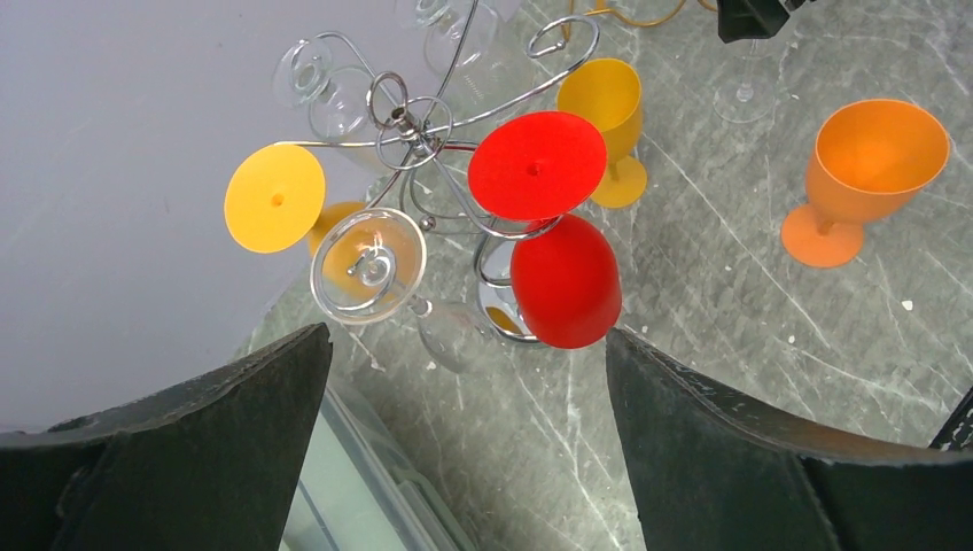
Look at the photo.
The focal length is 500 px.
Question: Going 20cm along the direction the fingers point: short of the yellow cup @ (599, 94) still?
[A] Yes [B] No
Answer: [A] Yes

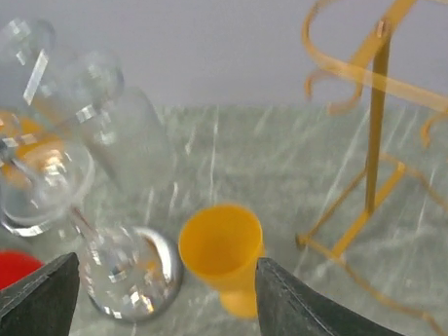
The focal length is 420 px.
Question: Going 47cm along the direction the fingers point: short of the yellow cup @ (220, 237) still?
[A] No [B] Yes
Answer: [A] No

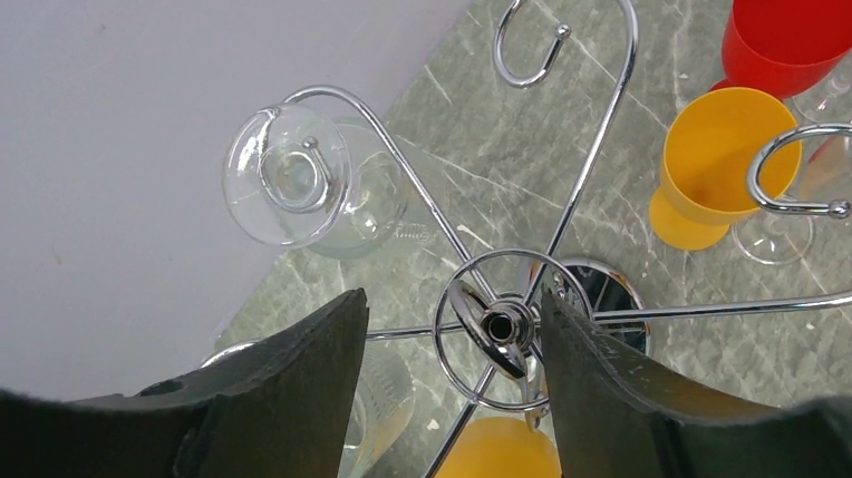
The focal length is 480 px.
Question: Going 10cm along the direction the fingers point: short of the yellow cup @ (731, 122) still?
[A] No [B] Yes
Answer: [B] Yes

